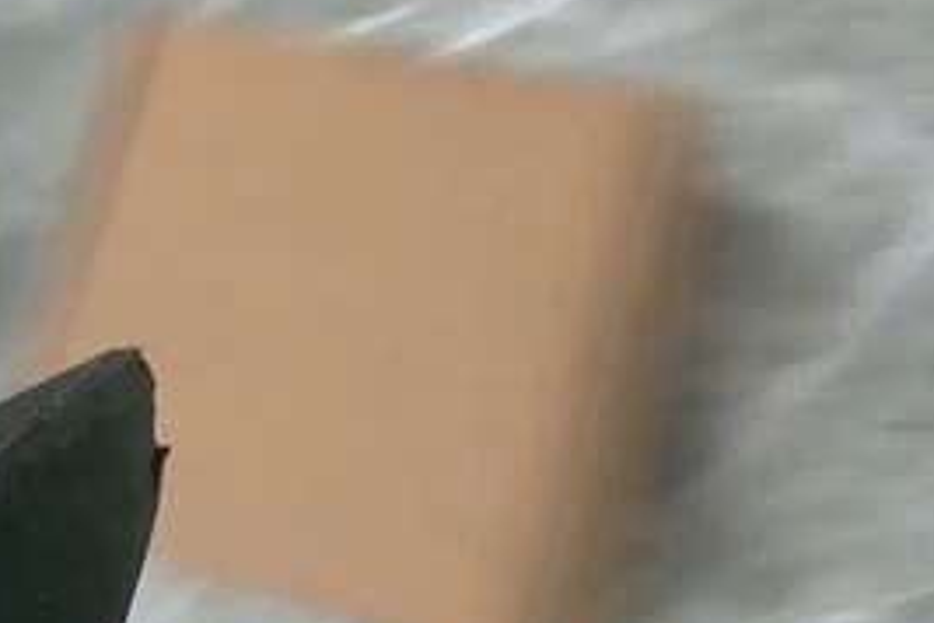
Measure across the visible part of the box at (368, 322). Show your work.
True size ≈ 10.0 cm
Endpoints: (308, 604), (425, 60)
Size in pixels = √((425 - 308)² + (604 - 60)²) = 556 px
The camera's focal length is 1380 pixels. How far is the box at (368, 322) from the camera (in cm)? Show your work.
Depth = focal length × true size / size in pixels = 1380 × 10.0 / 556 = 24.8 cm
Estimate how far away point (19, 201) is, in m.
0.340
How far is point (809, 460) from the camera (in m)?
0.283
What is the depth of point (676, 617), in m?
0.282
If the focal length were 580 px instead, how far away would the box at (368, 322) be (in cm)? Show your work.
Depth = focal length × true size / size in pixels = 580 × 10.0 / 556 = 10.4 cm
